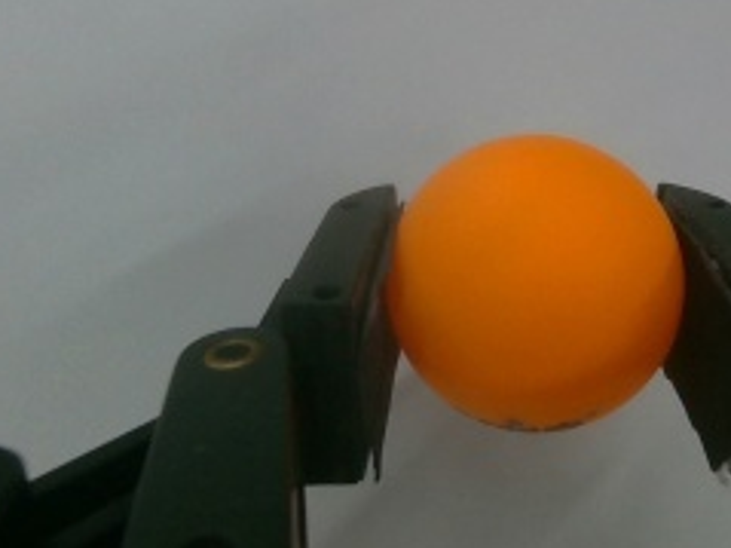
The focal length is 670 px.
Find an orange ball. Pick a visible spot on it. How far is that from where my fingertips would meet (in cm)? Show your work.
Where the fingertips would meet: pixel (518, 242), depth ~ 11.4 cm
Orange ball: pixel (536, 267), depth ~ 6.9 cm
Ahead = object depth - fingertip depth = 6.9 - 11.4 = -4.5 cm
Right of the fingertips ~ -0.2 cm
Down from the fingertips ~ 0.0 cm
Straight-line distance = sqrt(ahead**2 + right**2 + down**2) = sqrt((-4.5)**2 + (-0.2)**2 + 0.0**2) = 4.5 cm
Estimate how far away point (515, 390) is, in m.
0.069
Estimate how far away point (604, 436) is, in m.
0.137
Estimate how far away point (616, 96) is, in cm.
18.5
